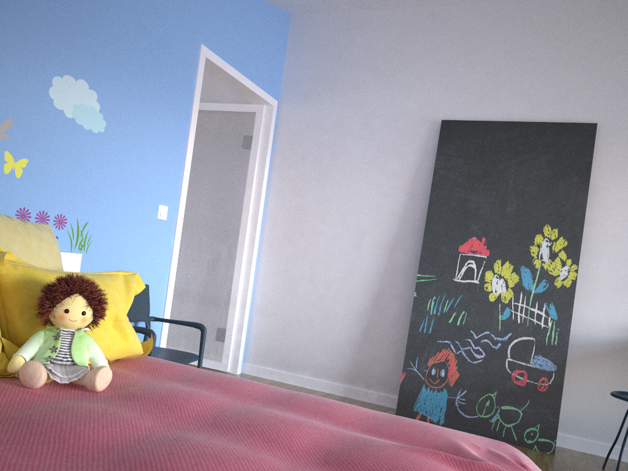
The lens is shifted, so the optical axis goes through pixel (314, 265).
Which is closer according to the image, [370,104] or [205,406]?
[205,406]

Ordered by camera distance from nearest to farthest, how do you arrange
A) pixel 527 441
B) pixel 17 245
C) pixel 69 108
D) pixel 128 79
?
pixel 17 245
pixel 69 108
pixel 128 79
pixel 527 441

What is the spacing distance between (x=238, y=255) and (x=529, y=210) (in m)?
2.09

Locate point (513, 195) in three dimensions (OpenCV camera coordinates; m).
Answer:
(1.27, -0.44, 3.47)

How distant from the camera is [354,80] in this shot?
4.02m

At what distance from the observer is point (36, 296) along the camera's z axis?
1.65 m

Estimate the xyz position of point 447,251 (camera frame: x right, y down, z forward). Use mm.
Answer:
(877, -90, 3571)

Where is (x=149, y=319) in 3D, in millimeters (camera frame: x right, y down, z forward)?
(-912, 298, 3009)

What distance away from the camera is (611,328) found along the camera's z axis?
329 cm

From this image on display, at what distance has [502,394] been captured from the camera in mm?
3316

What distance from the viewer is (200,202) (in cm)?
431

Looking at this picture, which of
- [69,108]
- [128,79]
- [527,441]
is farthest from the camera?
[527,441]

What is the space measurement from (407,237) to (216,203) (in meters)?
1.52

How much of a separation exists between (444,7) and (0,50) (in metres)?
2.88

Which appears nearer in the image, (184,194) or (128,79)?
(128,79)

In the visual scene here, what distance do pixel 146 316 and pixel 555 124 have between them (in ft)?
9.04

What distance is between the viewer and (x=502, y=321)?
3.38m

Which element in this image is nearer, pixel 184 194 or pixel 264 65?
pixel 184 194

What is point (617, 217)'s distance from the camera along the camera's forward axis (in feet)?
10.9

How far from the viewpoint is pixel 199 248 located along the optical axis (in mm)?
4294

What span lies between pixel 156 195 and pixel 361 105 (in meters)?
1.72

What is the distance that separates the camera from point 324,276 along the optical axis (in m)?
4.02

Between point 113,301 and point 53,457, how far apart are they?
0.87 m
